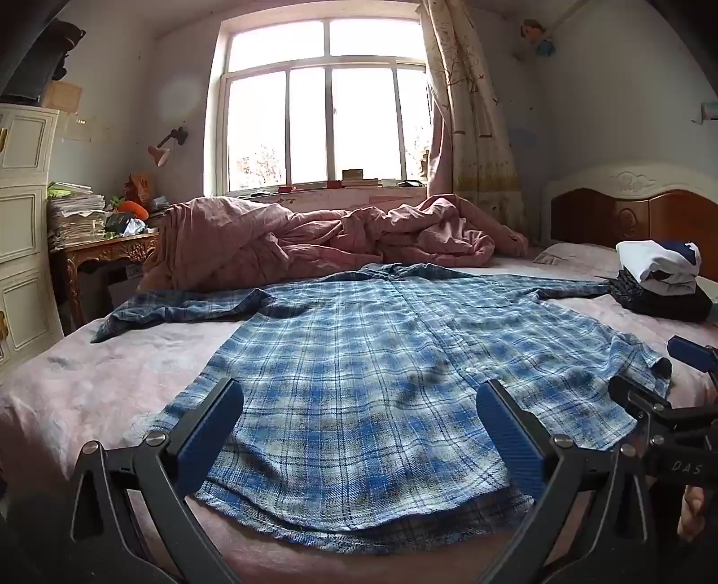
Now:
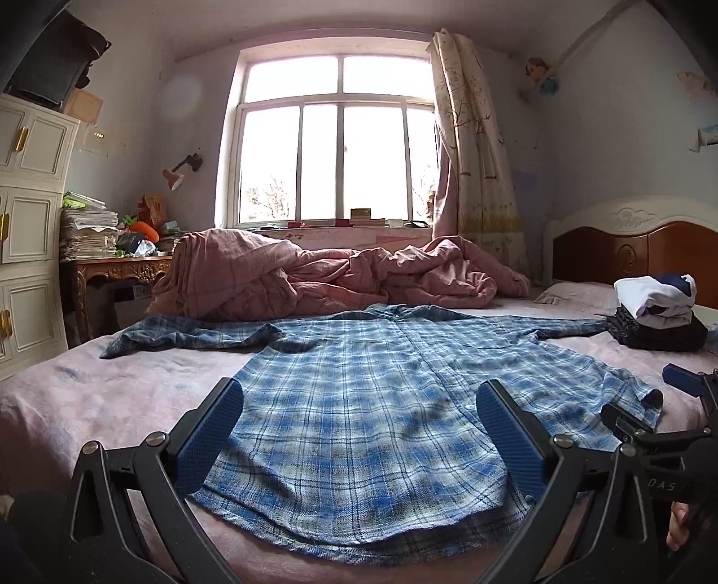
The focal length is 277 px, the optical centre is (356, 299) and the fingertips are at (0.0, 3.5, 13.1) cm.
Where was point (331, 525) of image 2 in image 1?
[320, 509]
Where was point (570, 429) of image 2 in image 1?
[578, 396]
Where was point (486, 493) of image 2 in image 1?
[490, 471]
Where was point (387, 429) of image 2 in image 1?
[381, 397]
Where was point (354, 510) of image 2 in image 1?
[345, 490]
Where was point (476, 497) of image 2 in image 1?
[479, 476]
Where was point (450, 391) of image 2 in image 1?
[449, 353]
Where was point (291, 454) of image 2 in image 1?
[278, 428]
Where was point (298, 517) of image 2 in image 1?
[284, 500]
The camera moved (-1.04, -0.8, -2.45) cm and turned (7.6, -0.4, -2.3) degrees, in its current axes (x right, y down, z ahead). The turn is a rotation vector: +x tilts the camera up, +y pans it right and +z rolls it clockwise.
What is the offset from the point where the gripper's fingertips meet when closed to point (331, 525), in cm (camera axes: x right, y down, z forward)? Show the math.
Match in image 1: (320, 509)
Lens distortion: too large to triangulate
Depth by eye ≈ 14.0 cm
Right of the camera ≈ -1.7 cm
Down from the camera ≈ 15.3 cm
Offset = (right, down, depth) − fingertips = (-1.7, 15.3, 14.0) − (0.0, 3.5, 13.1) = (-1.7, 11.8, 0.9) cm
Between the fingers? no
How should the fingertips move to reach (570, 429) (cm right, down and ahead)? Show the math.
Match in image 1: (578, 396)
Lens distortion: too large to triangulate
Depth by eye ≈ 19.5 cm
Right of the camera ≈ 21.9 cm
Down from the camera ≈ 13.2 cm
Offset = (right, down, depth) − fingertips = (21.9, 13.2, 19.5) − (0.0, 3.5, 13.1) = (21.9, 9.7, 6.4) cm
Between the fingers? no
